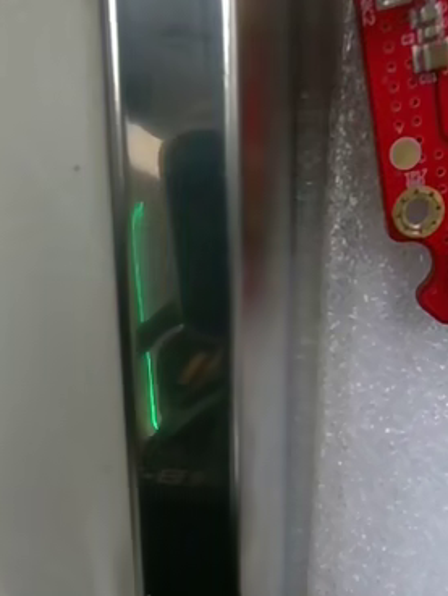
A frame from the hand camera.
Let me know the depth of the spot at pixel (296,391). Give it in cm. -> 9 cm
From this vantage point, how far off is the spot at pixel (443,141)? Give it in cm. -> 7 cm
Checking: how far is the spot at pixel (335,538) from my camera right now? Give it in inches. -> 3 in
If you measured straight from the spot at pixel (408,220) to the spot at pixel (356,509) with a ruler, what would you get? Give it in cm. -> 4 cm
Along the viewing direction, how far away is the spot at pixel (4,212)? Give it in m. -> 0.09 m
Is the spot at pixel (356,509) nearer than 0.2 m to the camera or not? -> Yes
